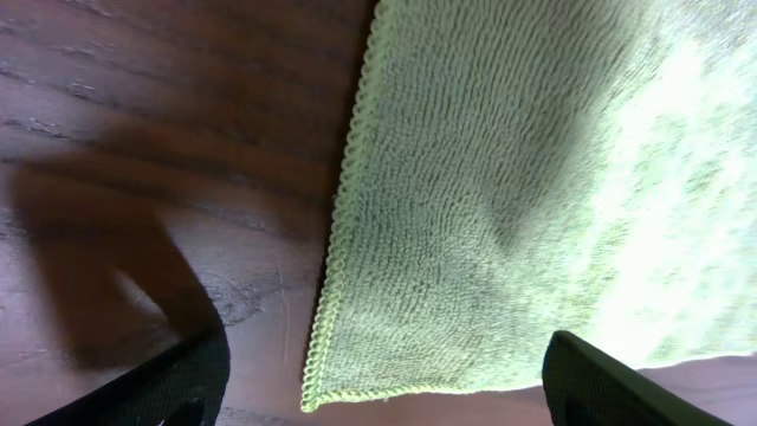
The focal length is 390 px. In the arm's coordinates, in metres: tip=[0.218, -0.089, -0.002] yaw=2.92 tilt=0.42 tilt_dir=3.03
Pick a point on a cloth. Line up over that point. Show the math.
Cloth: at (545, 213)
Going straight down, the gripper lands at: (354, 311)
Offset right in the image: about 0.066 m
Offset up in the image: about 0.021 m
Image right, in the arm's axes = (cos(yaw), sin(yaw)) = (cos(2.92), sin(2.92)) = (-0.976, 0.220)
Image up, in the arm's axes = (-sin(yaw), cos(yaw)) = (-0.220, -0.976)
Move = offset right * image right + offset up * image up = 0.066 * (-0.976, 0.220) + 0.021 * (-0.220, -0.976) = (-0.069, -0.006) m
Goal = tip + move = (0.218, -0.089) + (-0.069, -0.006) = (0.149, -0.095) m
Length of the move = sqrt((-0.069)^2 + (-0.006)^2) = 0.069 m
Lined up before moving (within 0.02 m)? 0.069 >= 0.02, so no
